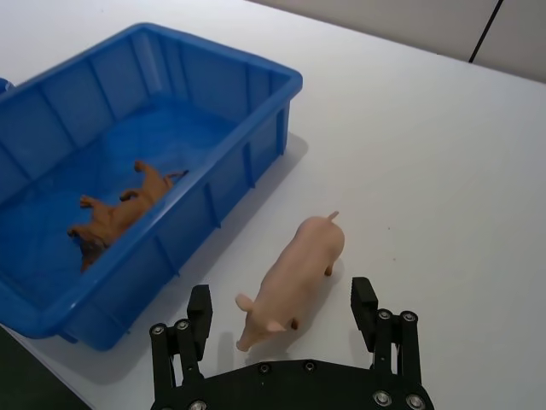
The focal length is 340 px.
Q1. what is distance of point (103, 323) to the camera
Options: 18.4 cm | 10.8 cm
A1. 18.4 cm

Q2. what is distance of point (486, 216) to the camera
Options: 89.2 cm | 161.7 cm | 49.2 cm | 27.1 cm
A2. 27.1 cm

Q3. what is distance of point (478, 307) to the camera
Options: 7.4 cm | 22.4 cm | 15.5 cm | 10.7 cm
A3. 22.4 cm

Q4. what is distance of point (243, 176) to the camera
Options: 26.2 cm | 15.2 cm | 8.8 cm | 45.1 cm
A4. 26.2 cm

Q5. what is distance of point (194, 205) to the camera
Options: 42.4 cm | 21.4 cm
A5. 21.4 cm

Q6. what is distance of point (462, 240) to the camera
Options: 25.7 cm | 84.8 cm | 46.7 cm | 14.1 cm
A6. 25.7 cm

